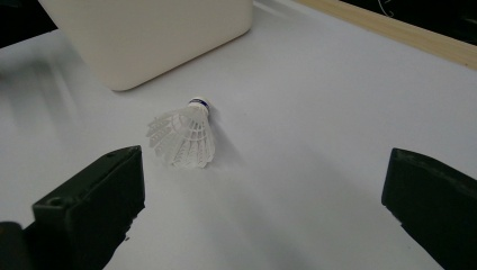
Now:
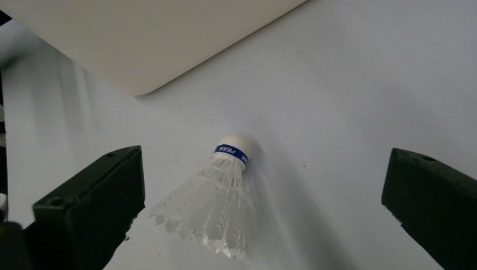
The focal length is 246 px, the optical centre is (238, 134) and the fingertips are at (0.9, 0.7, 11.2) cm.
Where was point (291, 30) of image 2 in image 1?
[232, 52]
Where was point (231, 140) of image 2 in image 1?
[199, 97]
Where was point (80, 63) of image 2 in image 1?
[84, 54]
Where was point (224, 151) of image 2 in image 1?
[195, 102]
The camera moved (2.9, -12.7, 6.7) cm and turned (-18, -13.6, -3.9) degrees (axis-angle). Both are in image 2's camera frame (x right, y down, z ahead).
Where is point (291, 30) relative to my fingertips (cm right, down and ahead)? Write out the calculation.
Same point in image 1: (232, 52)
Lens distortion: small
Without the rotation = (232, 52) rotated by (18, 13.6, 3.9) degrees = (306, -50)
Shift in y = -50 - 30 = -80 px
Pixels from centre = -50 - 134 = -184 px
Depth = (focal length × move down - pixels from centre × move ahead) / shift = (246 × (-12.7) - (-184) × 6.7) / (-80) = (-3124.2 - (-1232.8)) / (-80) = -1891.4 / (-80) = 23.6 cm
Right of the camera ≈ 5.2 cm
Down from the camera ≈ -10.1 cm
From the fingertips = (right, down, depth) - fingertips = (5.2, -10.1, 23.6) - (0.9, 0.7, 11.2) = (4.3, -10.8, 12.4) cm
Would the fingertips close on that exact spot? no
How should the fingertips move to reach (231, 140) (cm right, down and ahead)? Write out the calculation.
Same point in image 1: (199, 97)
Lens distortion: small
Without the rotation = (199, 97) rotated by (18, 13.6, 3.9) degrees = (263, 11)
Shift in y = 11 - 140 = -129 px
Pixels from centre = 11 - 134 = -123 px
Depth = (focal length × move down - pixels from centre × move ahead) / shift = (246 × (-12.7) - (-123) × 6.7) / (-129) = (-3124.2 - (-824.1)) / (-129) = -2300.1 / (-129) = 17.8 cm
Right of the camera = (x - centre x) × depth / focal length = (231 - 238) × 17.8 / 246 = -0.5 cm
Down from the camera = (y - centre y) × depth / focal length = (140 - 134) × 17.8 / 246 = 0.4 cm
From the fingertips = (right, down, depth) - fingertips = (-0.5, 0.4, 17.8) - (0.9, 0.7, 11.2) = (-1.4, -0.3, 6.6) cm
Would the fingertips close on that exact spot? no
